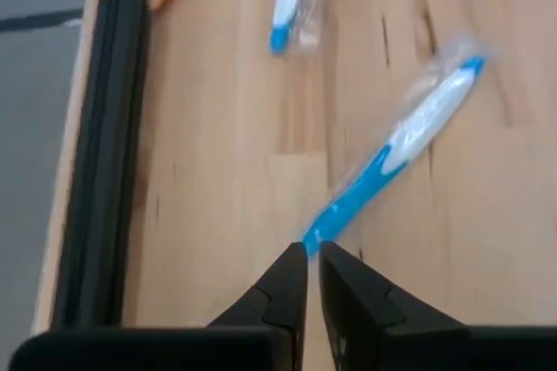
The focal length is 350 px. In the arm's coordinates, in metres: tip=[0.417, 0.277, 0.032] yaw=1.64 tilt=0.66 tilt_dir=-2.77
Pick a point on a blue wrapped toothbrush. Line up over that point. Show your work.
Blue wrapped toothbrush: at (398, 149)
Going straight down, the gripper lands at: (327, 264)
Gap right in the image: about 0.031 m
Gap up in the image: about 0.046 m
Image right, in the arm's axes = (cos(yaw), sin(yaw)) = (cos(1.64), sin(1.64)) = (-0.069, 0.998)
Image up, in the arm's axes = (-sin(yaw), cos(yaw)) = (-0.998, -0.069)
Move = gap right * image right + gap up * image up = 0.031 * (-0.069, 0.998) + 0.046 * (-0.998, -0.069) = (-0.048, 0.028) m
Goal = tip + move = (0.417, 0.277) + (-0.048, 0.028) = (0.369, 0.305) m
Length of the move = sqrt((-0.048)^2 + 0.028^2) = 0.056 m
Lined up to begin with (within 0.02 m)? 0.056 >= 0.02, so no
